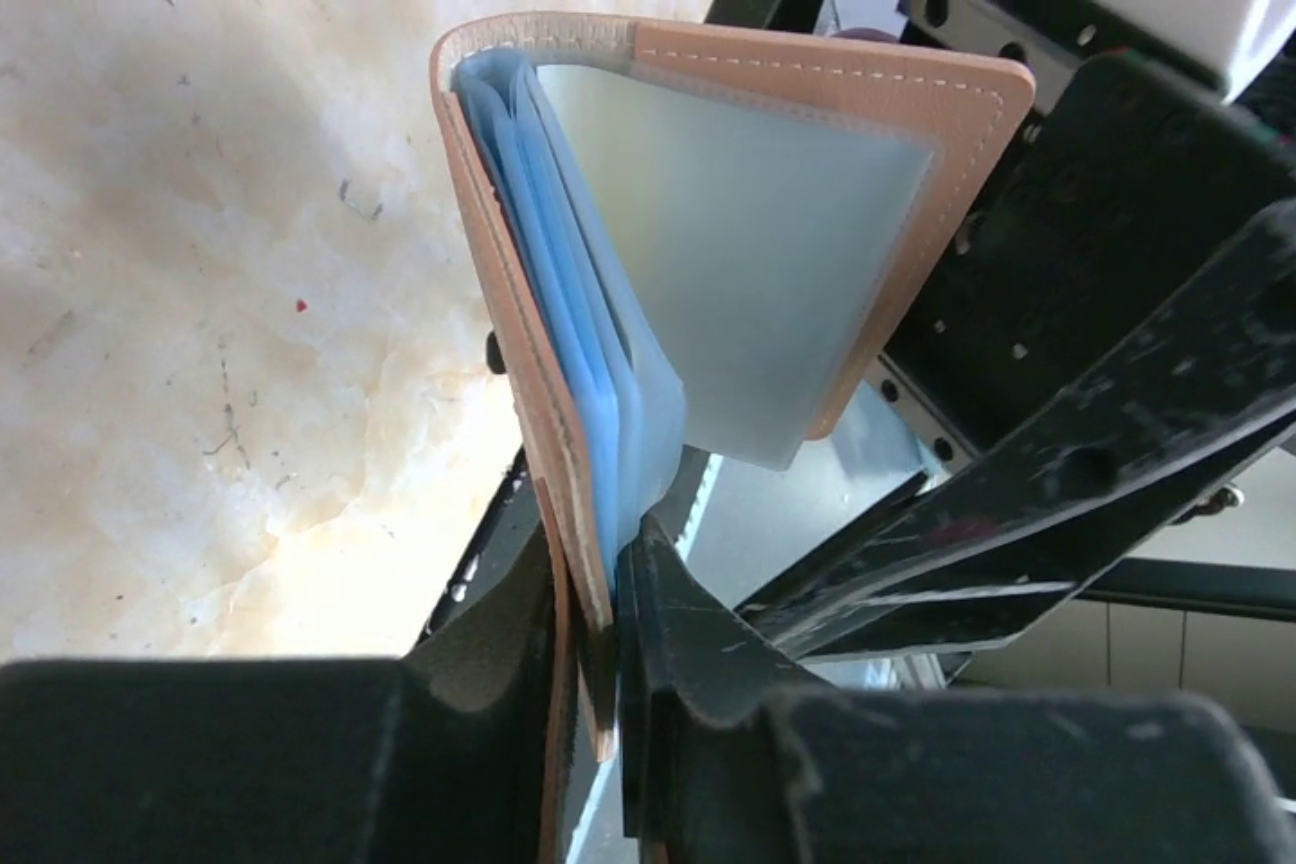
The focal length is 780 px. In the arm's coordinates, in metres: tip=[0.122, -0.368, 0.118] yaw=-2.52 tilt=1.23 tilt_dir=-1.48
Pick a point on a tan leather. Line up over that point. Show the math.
Tan leather: at (956, 98)
Going straight down, the gripper lands at: (278, 519)
Offset right in the picture ≈ 0.002 m
Offset up in the picture ≈ 0.068 m
Picture right, in the arm's axes = (cos(yaw), sin(yaw)) = (cos(-2.52), sin(-2.52)) = (-0.813, -0.582)
Picture up, in the arm's axes = (-sin(yaw), cos(yaw)) = (0.582, -0.813)
Move = offset right · picture right + offset up · picture up = 0.002 · (-0.813, -0.582) + 0.068 · (0.582, -0.813) = (0.038, -0.056) m
Goal = tip + move = (0.122, -0.368) + (0.038, -0.056) = (0.160, -0.424) m
Distance to move = √(0.038² + (-0.056)²) = 0.068 m
Lined up already (within 0.02 m)? 0.068 ≥ 0.02, so no
